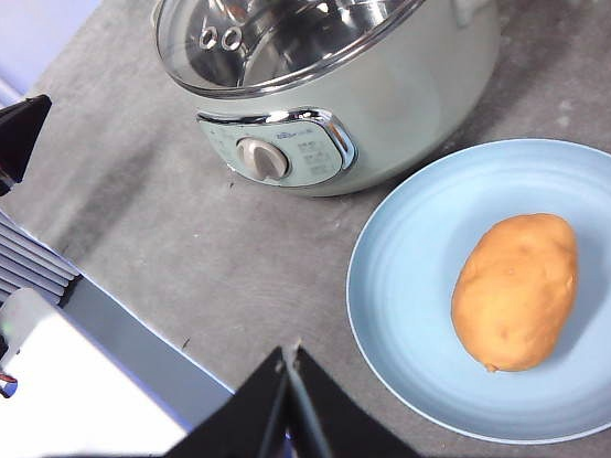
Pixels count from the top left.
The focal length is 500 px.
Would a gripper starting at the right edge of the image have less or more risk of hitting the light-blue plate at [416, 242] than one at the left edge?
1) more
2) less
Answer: 1
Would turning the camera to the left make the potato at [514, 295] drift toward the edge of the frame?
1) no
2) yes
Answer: 2
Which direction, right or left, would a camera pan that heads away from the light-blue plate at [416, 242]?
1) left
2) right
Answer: 1
